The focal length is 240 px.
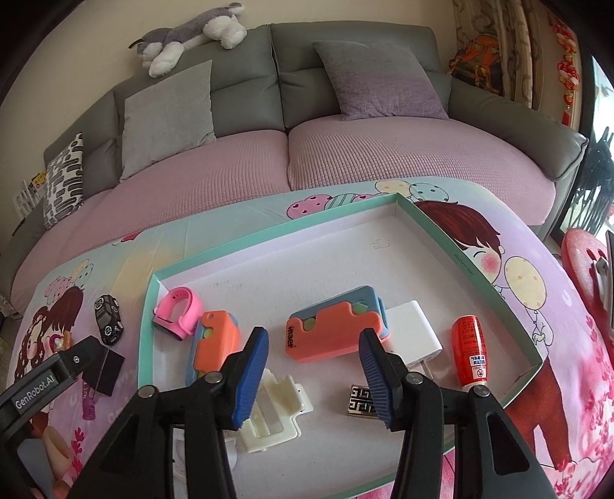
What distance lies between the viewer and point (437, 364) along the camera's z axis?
0.147 m

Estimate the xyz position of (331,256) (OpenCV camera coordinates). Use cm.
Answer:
(2.0, -1.4, 23.2)

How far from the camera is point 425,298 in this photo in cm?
18.5

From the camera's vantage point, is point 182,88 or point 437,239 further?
point 182,88

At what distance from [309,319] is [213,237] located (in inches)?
7.56

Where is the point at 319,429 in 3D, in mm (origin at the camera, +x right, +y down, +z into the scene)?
(5, 105, 131)

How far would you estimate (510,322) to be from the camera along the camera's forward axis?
0.437ft

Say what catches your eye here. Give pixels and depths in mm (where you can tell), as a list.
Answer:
- orange-blue holder [334, 330]: 143 mm
- pink watch band [179, 313]
- tray [269, 234]: 233 mm
- white plug [413, 336]: 139 mm
- gold-patterned plate [361, 401]: 128 mm
- red bottle [470, 351]: 131 mm

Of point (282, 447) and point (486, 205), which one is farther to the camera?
point (486, 205)

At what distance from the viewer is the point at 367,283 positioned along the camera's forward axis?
0.672 ft

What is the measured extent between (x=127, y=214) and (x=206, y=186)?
219 millimetres

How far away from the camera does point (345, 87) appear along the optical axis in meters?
0.571

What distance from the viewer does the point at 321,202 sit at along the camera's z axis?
0.987 ft

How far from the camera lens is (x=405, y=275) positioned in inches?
8.06

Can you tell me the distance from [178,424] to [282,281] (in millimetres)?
167

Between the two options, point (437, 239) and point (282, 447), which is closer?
point (282, 447)

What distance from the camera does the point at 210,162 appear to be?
19.76 inches

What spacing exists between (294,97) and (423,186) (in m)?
0.681
